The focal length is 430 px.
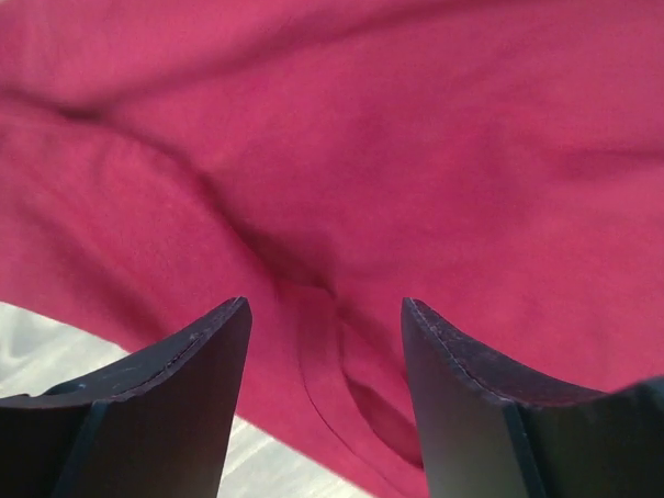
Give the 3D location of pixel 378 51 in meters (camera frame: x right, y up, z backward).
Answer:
(0.018, 0.078, -0.169)

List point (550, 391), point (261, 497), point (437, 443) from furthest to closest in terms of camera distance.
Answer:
1. point (261, 497)
2. point (437, 443)
3. point (550, 391)

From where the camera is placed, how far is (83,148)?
0.186 metres

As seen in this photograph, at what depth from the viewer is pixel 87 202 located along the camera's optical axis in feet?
0.636

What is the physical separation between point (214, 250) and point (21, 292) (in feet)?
0.329

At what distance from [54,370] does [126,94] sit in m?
0.147

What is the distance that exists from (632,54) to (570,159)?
0.044 metres

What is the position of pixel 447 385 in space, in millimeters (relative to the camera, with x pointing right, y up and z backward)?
(23, -27, -85)

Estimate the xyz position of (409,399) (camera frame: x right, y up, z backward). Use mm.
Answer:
(40, -78, -218)

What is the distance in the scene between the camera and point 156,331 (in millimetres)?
213

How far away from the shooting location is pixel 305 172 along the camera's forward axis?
0.185 m

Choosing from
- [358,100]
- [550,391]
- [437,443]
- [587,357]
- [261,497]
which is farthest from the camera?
[261,497]

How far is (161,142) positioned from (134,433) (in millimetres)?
144

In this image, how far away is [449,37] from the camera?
166 mm

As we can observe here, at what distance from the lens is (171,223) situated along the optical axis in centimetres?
19.4

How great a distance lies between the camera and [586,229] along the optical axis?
187 millimetres

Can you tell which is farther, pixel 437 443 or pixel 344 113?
pixel 344 113

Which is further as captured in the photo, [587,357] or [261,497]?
[261,497]

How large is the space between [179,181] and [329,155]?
67 millimetres

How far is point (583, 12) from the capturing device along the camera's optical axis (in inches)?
6.35

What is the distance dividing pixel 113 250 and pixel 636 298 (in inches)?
9.66

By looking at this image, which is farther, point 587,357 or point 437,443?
point 587,357

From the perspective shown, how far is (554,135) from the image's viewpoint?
0.574ft
